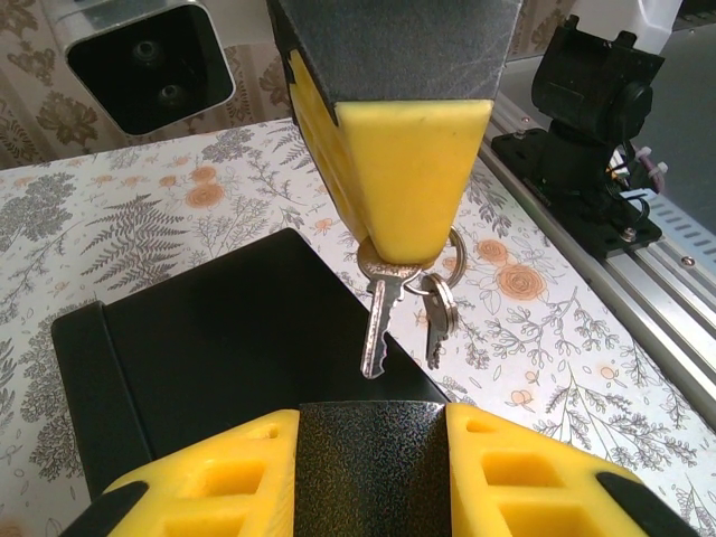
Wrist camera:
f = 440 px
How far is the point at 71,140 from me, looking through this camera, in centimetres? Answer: 57.2
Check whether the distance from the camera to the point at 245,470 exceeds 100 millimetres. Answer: no
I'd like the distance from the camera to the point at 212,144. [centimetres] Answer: 53.6
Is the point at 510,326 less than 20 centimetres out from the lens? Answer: no
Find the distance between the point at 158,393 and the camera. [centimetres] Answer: 12.1
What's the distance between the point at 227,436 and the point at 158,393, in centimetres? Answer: 5.5
